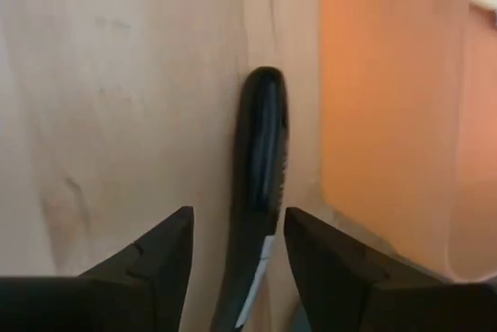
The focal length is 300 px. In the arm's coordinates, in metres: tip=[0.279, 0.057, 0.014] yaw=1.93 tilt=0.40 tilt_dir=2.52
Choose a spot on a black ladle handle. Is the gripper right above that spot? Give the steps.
Black ladle handle: at (260, 175)
Where the gripper would land: (228, 207)
Offset right in the image ≈ 0.011 m
Offset up in the image ≈ 0.014 m
Image right, in the arm's axes = (cos(yaw), sin(yaw)) = (cos(1.93), sin(1.93)) = (-0.352, 0.936)
Image up, in the arm's axes = (-sin(yaw), cos(yaw)) = (-0.936, -0.352)
Move = offset right × image right + offset up × image up = 0.011 × (-0.352, 0.936) + 0.014 × (-0.936, -0.352) = (-0.017, 0.005) m
Goal = tip + move = (0.279, 0.057) + (-0.017, 0.005) = (0.262, 0.062) m
Distance to move = √((-0.017)² + 0.005²) = 0.018 m
Lined up (within 0.02 m)? 0.018 < 0.02, so yes
